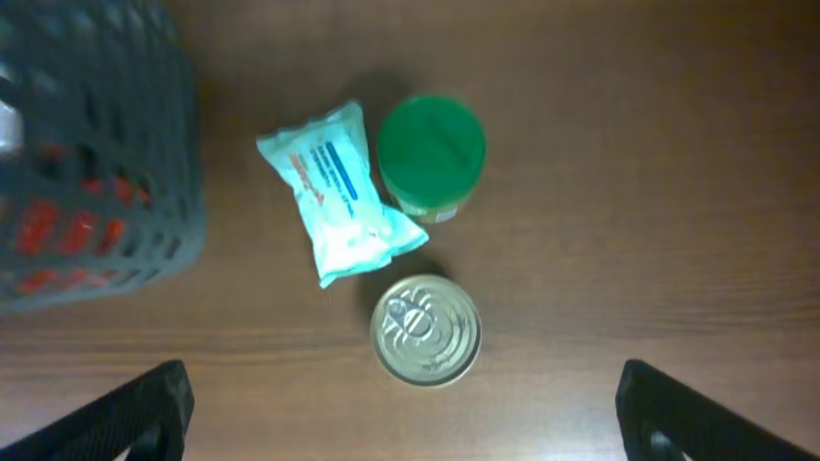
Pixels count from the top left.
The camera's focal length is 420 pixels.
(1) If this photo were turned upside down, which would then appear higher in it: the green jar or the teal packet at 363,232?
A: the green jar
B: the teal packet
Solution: B: the teal packet
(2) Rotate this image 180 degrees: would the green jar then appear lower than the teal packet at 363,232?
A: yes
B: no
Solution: A: yes
